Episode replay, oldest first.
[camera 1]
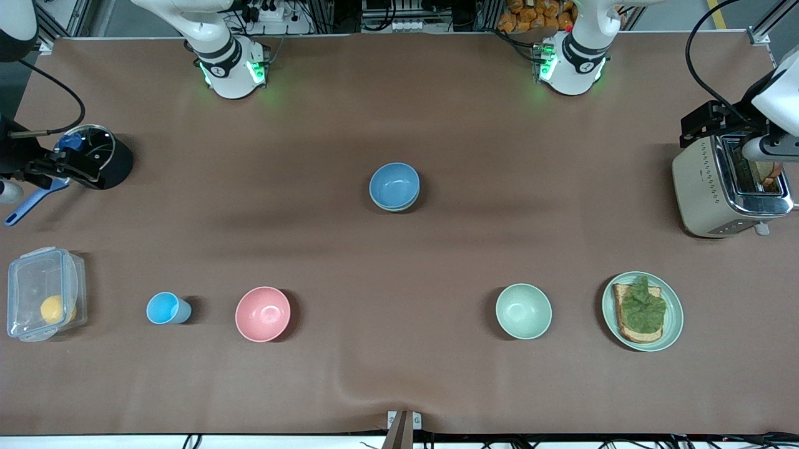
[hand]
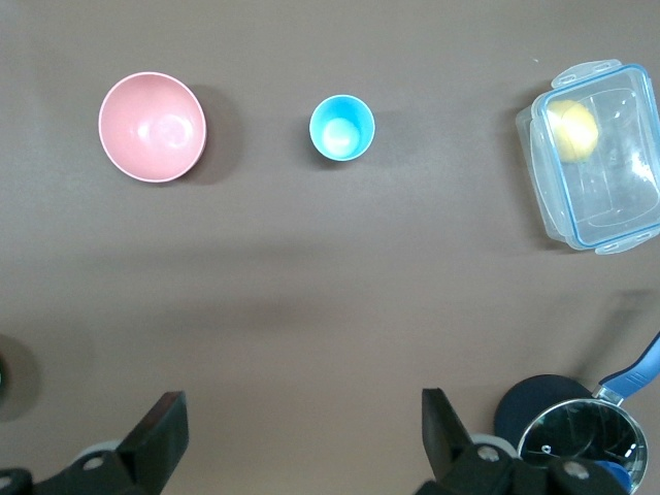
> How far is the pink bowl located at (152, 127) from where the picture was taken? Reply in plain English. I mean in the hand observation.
53.6cm, roughly.
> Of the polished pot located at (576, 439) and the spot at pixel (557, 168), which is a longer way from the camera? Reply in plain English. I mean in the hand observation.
The more distant is the polished pot located at (576, 439).
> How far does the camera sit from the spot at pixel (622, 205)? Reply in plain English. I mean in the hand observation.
51.3cm.
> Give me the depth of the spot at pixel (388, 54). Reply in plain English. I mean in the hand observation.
Depth: 53.4cm.
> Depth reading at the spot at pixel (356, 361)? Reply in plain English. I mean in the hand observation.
Looks like 58.9cm.
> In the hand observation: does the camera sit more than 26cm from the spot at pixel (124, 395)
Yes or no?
Yes.
